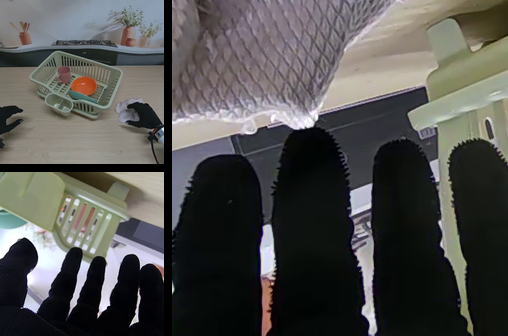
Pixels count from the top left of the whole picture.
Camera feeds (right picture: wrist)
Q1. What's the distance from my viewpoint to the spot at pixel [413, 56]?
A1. 39.1 cm

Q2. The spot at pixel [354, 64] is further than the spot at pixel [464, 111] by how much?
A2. 5.4 cm

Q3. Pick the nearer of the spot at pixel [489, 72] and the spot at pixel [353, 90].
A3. the spot at pixel [489, 72]

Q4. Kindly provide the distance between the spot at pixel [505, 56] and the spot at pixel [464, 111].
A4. 4.3 cm

